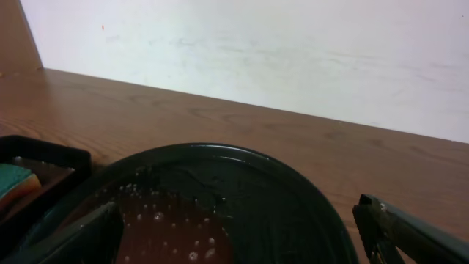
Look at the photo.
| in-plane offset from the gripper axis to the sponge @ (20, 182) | 11.3 in to the left, 4.9 in down |
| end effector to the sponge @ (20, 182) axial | 7.3 in |
